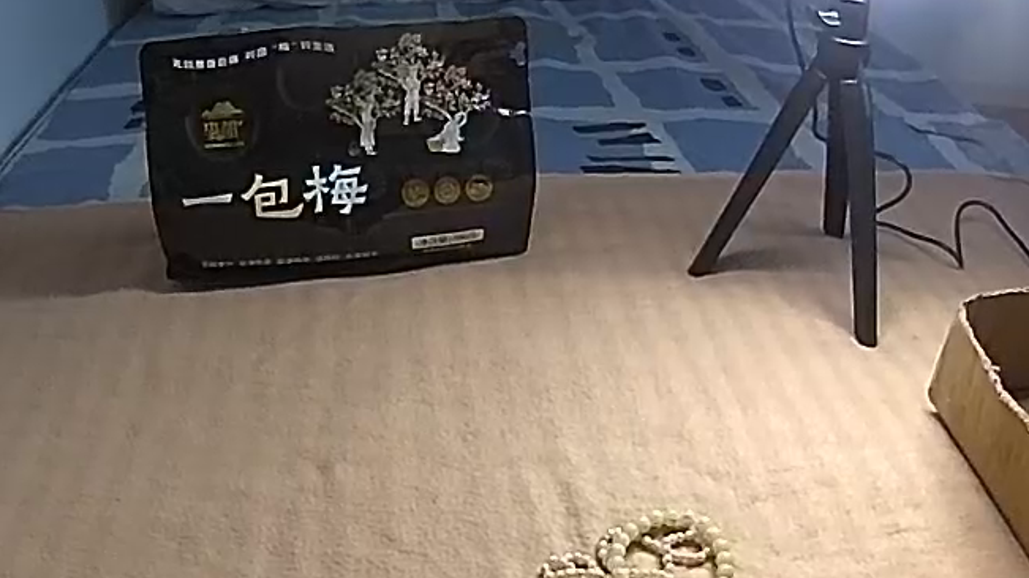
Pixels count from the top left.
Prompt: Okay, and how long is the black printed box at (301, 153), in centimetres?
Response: 23 cm

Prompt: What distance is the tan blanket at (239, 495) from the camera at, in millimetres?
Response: 448 mm

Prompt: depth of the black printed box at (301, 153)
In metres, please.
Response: 0.58 m

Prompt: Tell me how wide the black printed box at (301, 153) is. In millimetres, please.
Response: 148 mm

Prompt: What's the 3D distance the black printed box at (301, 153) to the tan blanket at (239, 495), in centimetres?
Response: 23 cm

